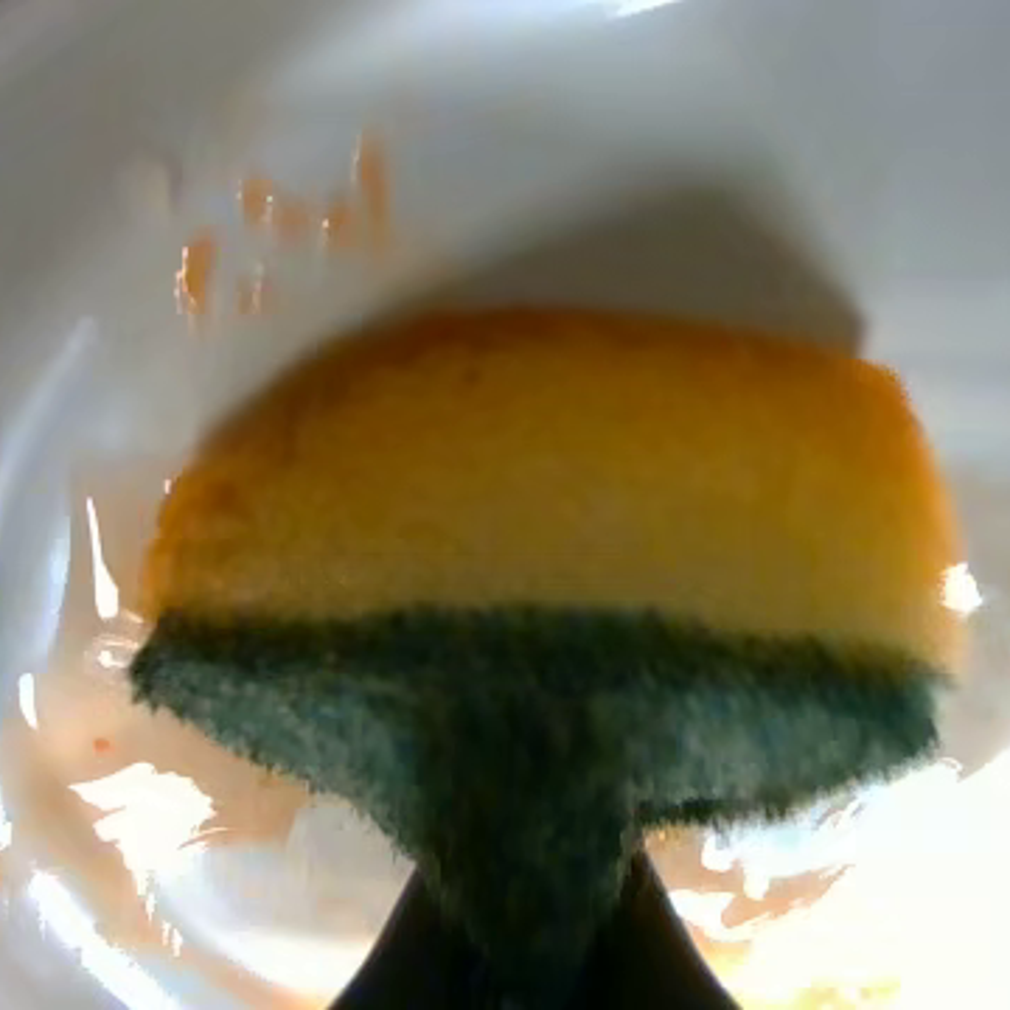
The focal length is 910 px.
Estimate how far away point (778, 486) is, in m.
0.074
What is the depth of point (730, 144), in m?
0.066
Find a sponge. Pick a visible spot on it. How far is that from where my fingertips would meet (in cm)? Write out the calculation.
Where the fingertips would meet: at (535, 830), depth: about 9.5 cm
Sponge: at (556, 548), depth: about 7.0 cm
Forward = object depth - fingertip depth = 7.0 - 9.5 = -2.5 cm
Right of the fingertips: about 0.2 cm
Down from the fingertips: about -3.1 cm
Total distance = sqrt(forward^2 + right^2 + down^2) = sqrt((-2.5)^2 + 0.2^2 + (-3.1)^2) = 4.0 cm
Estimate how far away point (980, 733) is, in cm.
9.6
